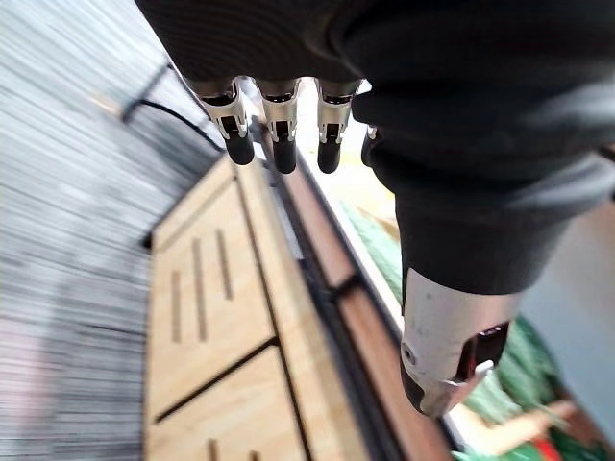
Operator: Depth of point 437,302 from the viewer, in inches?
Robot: 3.3 inches
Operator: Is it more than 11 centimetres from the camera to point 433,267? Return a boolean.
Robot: false
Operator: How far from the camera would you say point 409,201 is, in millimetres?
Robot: 68 millimetres
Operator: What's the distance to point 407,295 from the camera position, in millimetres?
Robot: 95 millimetres
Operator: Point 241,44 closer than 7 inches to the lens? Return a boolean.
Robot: true
